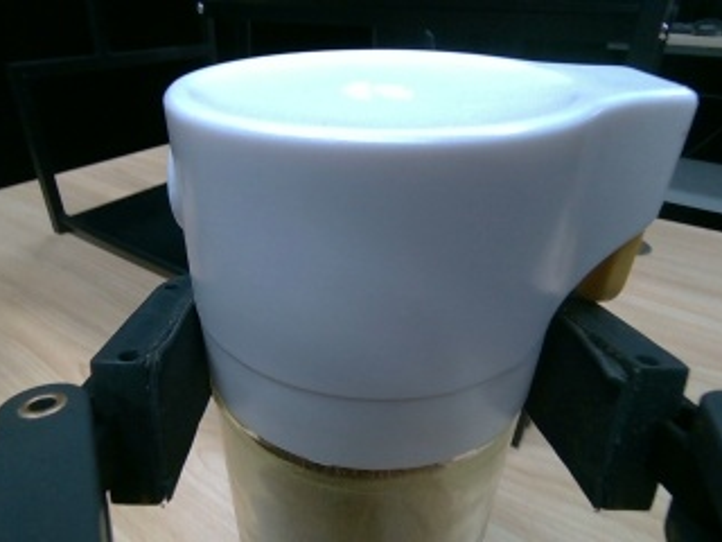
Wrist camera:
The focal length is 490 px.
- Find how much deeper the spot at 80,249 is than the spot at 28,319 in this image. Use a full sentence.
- Seen from the camera, the spot at 80,249 lies further off than the spot at 28,319 by about 0.075 meters.
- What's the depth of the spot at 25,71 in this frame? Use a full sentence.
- The distance between the lens and the spot at 25,71 is 0.286 meters.
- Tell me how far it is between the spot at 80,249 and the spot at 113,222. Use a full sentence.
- The spot at 80,249 and the spot at 113,222 sit about 0.030 meters from each other.
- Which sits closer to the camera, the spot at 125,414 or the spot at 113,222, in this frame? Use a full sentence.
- Of the spot at 125,414 and the spot at 113,222, the camera is closer to the spot at 125,414.
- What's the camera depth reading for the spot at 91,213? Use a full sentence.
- The spot at 91,213 lies at roughly 0.358 meters from the camera.
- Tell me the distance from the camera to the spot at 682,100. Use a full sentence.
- The spot at 682,100 sits 0.063 meters from the camera.
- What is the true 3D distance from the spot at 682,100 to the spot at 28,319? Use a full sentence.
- The spot at 682,100 and the spot at 28,319 are 0.304 meters apart.
